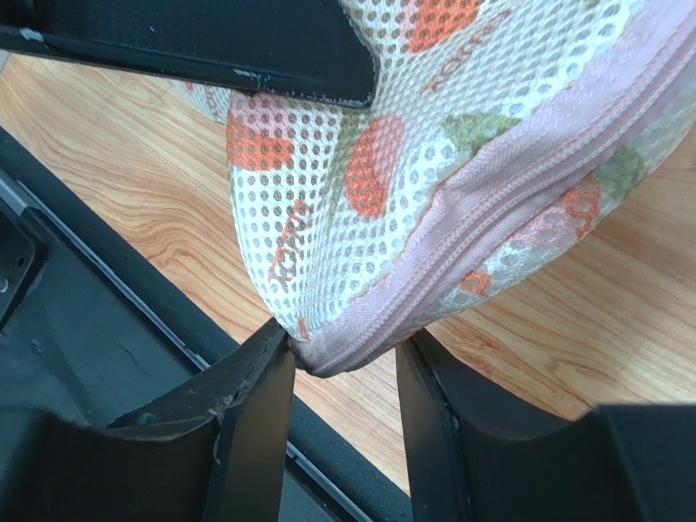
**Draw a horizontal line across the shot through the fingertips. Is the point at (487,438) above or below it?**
below

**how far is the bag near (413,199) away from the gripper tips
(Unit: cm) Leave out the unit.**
6

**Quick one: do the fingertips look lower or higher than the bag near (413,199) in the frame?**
lower

